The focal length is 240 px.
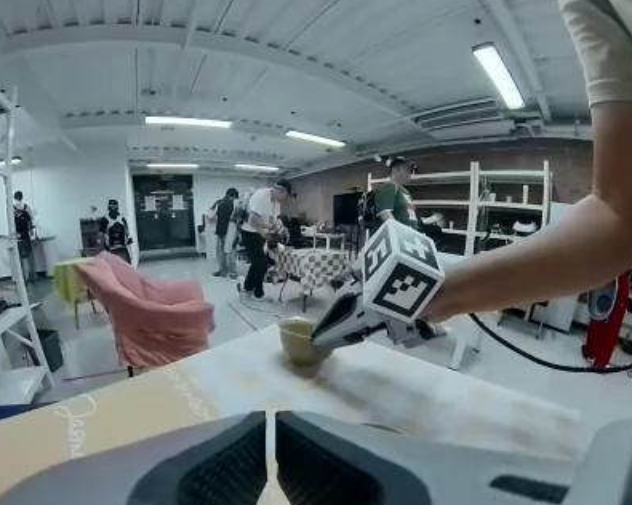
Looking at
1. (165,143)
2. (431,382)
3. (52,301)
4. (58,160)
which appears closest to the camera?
(431,382)

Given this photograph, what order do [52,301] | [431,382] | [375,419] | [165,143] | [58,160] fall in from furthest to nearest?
[165,143] > [58,160] > [52,301] > [431,382] > [375,419]

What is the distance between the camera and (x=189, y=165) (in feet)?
16.568

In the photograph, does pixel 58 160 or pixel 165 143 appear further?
pixel 165 143

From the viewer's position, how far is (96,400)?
21.1 centimetres

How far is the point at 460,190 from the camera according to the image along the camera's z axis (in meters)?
3.872

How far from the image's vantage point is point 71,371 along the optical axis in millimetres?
1109

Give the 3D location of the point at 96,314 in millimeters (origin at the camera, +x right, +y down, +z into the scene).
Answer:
(-2674, 675, 2163)

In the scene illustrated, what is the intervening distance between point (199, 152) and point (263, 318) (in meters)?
4.533

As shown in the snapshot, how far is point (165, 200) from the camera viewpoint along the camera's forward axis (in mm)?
4950

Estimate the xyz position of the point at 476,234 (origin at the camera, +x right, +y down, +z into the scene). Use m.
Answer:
(2.335, -0.324, 3.377)

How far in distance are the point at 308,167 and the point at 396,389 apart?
6218 millimetres

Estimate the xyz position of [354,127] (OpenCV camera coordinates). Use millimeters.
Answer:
(787, -2435, 4626)

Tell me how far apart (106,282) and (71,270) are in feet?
5.494

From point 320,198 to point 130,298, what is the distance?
5.383m

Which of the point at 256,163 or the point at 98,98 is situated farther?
the point at 256,163

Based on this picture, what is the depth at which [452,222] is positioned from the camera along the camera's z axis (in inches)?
151.24

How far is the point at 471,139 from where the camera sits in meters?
3.855

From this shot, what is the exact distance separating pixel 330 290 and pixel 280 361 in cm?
345.6

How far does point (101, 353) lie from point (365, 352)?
2.238 m

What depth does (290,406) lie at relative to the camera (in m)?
0.278

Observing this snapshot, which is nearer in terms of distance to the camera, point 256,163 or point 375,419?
point 375,419

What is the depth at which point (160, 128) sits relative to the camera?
375.3 centimetres
